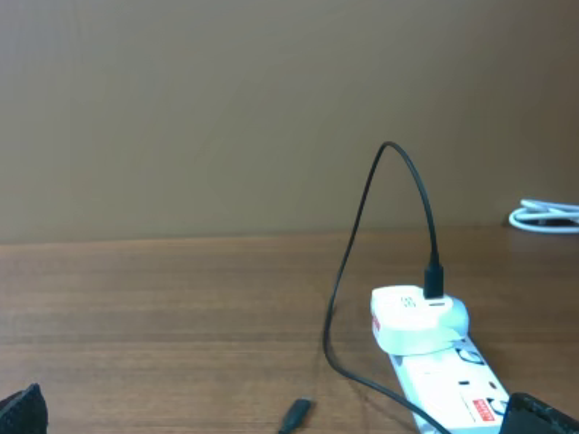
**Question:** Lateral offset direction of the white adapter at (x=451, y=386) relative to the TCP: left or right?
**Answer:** right

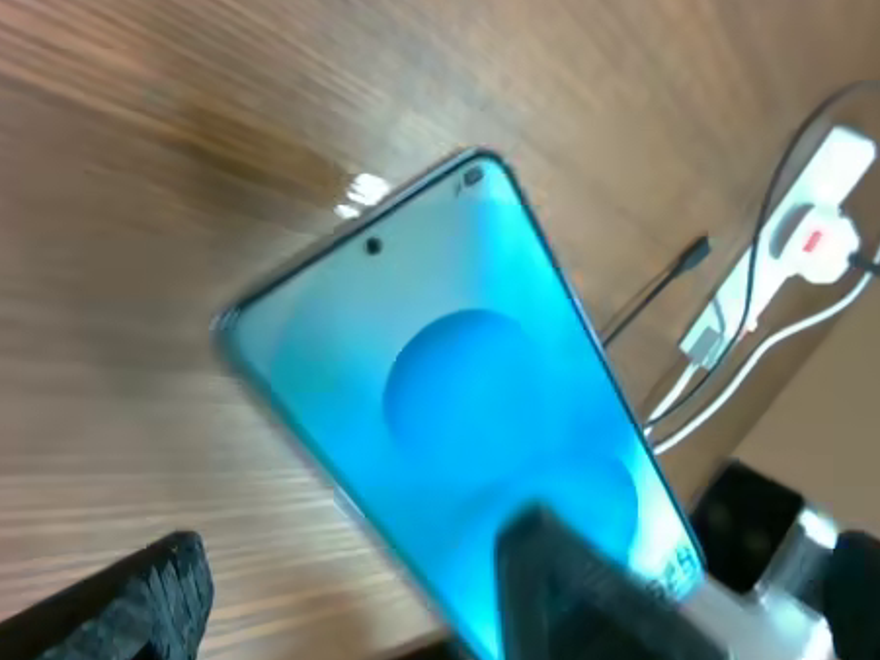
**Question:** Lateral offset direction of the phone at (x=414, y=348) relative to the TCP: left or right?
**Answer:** left

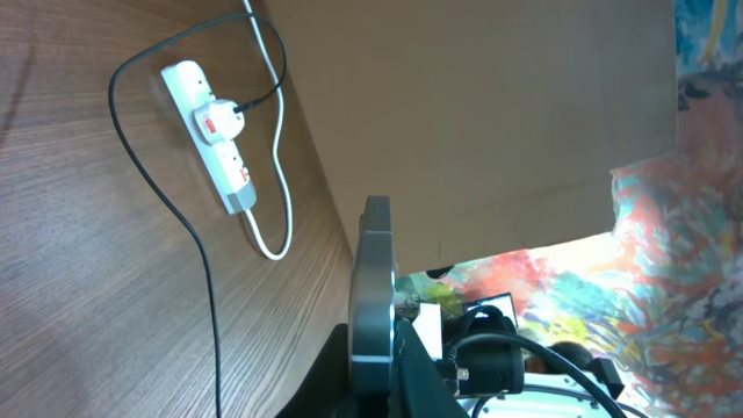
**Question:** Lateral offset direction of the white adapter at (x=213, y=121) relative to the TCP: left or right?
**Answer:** left

